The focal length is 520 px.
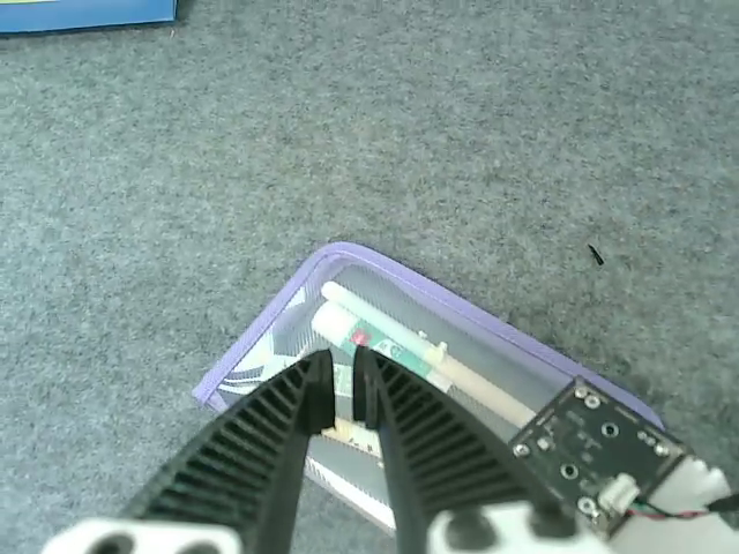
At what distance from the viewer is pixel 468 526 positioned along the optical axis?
0.244 feet

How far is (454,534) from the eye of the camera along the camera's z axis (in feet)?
0.241

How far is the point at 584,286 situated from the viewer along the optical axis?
0.294 m

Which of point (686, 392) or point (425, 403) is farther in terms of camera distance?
point (686, 392)

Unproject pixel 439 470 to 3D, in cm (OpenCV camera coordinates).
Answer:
(1.4, 3.4, 9.1)

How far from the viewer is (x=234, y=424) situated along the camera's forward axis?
0.105 metres

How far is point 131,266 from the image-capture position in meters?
0.308

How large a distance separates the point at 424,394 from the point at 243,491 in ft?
0.138

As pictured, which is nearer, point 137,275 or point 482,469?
point 482,469

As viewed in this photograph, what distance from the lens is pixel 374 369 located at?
12.1 cm

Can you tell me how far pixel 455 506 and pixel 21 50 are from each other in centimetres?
39.5

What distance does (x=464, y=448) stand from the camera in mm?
96

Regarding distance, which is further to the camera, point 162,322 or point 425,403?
point 162,322

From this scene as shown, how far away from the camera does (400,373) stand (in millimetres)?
119

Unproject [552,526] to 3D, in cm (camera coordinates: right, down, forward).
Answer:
(2.7, 3.6, 7.4)
